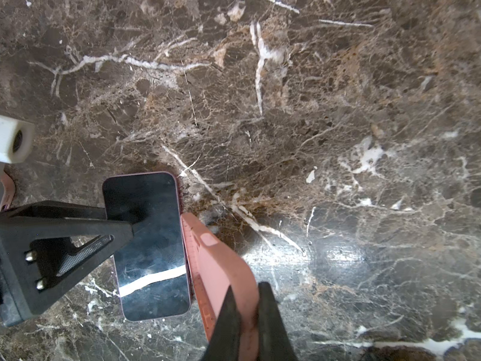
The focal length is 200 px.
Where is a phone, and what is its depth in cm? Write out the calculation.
Location: (140, 197)
Edges: (137, 174), (158, 317)
Size in pixels = sqrt((158 - 137)^2 + (317 - 174)^2) = 145 px
Physical size ≈ 15.3 cm
Distance from the camera = focal length * physical size / size in pixels = 200 * 15.3 / 145 = 21.1 cm
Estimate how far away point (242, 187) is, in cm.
19.3
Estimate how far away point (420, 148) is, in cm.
15.4
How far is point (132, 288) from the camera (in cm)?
22.5
